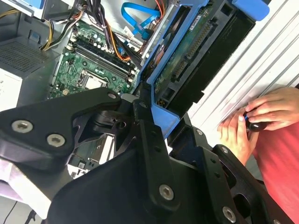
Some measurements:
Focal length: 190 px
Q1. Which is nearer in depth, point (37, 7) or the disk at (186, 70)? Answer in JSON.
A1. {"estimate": "disk at (186, 70)"}

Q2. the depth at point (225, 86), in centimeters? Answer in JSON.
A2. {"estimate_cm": 47.8}

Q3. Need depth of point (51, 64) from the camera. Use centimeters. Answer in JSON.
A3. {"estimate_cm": 40.7}

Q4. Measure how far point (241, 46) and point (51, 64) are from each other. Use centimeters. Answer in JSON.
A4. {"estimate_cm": 43.3}

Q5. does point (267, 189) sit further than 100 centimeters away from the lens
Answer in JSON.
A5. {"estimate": false}

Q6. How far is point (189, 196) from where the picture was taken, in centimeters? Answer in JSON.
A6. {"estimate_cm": 7.7}

